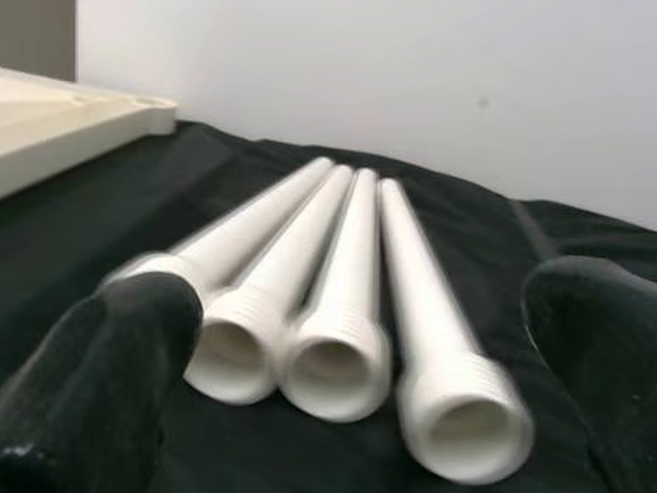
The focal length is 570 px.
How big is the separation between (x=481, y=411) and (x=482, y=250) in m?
0.29

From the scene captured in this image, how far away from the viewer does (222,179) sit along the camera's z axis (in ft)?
1.78

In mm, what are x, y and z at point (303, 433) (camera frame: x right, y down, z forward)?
(-11, 82, 252)

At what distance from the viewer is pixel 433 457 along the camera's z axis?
0.807 feet

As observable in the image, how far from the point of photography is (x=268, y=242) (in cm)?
41.7

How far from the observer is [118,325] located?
0.241 ft

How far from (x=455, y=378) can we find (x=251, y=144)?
1.705 feet

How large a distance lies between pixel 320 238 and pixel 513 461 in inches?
8.54

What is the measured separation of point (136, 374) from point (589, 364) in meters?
0.06

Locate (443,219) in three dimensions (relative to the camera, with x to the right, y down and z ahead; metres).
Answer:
(0.120, -0.029, 0.598)

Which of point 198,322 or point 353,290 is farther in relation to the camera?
point 353,290

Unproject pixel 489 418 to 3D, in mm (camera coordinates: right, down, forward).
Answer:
(72, 77, 258)

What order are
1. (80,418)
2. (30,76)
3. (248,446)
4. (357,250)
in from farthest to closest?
(30,76) > (357,250) > (248,446) > (80,418)

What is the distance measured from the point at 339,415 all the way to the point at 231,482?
0.06 m

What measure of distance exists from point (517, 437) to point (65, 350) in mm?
228

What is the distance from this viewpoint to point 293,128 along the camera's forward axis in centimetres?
75.2

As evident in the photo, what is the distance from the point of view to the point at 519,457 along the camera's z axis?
256mm

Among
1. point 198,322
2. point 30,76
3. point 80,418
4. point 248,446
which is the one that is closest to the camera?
point 80,418

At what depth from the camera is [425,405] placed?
9.65 inches

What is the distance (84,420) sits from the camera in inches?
2.42

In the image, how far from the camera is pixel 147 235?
1.336ft

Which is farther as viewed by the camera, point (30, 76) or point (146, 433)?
point (30, 76)

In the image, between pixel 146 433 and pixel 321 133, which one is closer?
pixel 146 433
